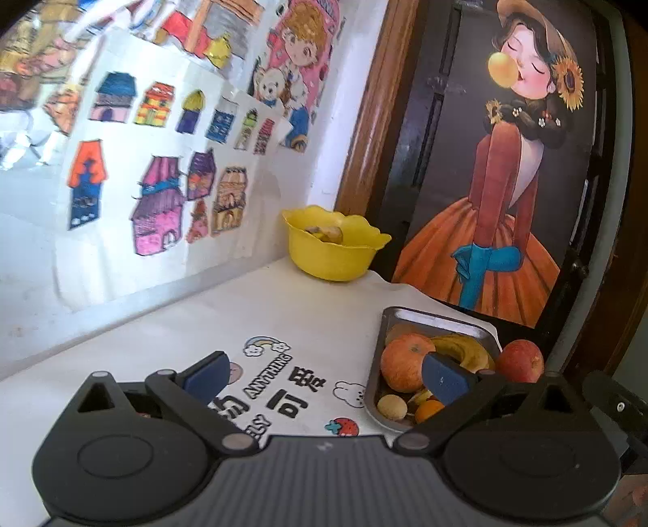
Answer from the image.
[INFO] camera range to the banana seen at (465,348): 35.4 cm
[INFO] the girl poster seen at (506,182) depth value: 80.7 cm
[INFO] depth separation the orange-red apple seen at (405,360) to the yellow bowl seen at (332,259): 24.3 cm
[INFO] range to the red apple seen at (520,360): 30.4 cm
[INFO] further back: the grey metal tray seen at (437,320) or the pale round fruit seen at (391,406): the grey metal tray
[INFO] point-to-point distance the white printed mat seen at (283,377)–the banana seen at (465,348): 23.1 cm
